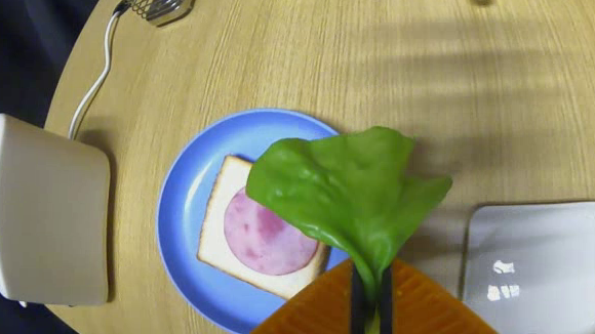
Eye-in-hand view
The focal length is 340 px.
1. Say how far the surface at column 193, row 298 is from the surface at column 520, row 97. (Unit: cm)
It comes to 33.2 cm.
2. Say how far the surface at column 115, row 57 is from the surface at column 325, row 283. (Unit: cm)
It comes to 49.9 cm.
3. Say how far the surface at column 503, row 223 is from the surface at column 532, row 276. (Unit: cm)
It comes to 5.2 cm.
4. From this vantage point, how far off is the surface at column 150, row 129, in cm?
Its depth is about 36.5 cm.
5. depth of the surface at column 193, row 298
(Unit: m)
Looks like 0.265 m.
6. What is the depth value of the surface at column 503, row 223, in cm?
The depth is 19.9 cm.
